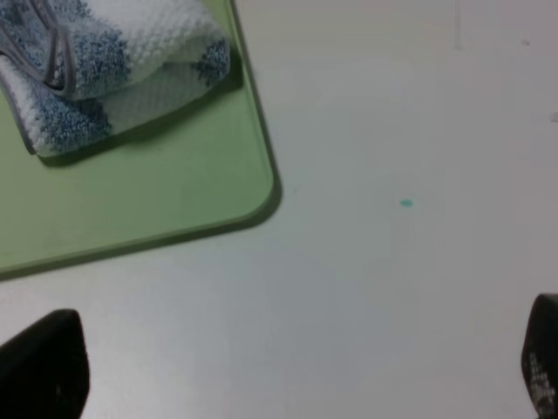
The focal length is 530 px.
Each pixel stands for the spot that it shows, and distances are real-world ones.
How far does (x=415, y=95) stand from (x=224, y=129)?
165mm

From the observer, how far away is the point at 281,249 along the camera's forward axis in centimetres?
38.7

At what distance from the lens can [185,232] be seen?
1.285 ft

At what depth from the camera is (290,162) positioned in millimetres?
426

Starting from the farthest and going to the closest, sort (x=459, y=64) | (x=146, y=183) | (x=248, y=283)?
(x=459, y=64), (x=146, y=183), (x=248, y=283)

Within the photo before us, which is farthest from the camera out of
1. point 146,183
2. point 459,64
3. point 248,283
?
point 459,64

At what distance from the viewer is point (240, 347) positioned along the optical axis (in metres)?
0.352

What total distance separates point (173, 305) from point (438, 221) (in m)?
0.201

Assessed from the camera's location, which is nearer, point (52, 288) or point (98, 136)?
point (52, 288)

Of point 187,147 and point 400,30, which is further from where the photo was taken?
point 400,30

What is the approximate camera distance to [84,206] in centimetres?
41.4

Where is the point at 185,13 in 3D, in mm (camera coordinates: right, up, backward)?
(-74, 152, -420)

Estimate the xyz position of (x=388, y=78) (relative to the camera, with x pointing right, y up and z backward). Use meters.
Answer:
(0.095, 0.112, -0.465)

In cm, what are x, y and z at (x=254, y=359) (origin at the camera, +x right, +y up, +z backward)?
(-1.7, -9.9, -34.8)

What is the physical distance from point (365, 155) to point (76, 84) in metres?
0.225

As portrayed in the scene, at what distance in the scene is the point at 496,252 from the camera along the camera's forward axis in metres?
0.376

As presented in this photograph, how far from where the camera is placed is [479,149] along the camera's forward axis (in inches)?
16.58

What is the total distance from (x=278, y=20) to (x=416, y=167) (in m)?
0.206

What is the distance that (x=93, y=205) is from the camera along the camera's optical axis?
414 mm

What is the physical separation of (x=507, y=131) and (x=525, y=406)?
21.2 cm

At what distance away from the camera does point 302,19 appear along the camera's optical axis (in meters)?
0.510

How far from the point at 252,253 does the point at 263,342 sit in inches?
2.60

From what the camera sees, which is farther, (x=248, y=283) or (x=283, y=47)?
(x=283, y=47)
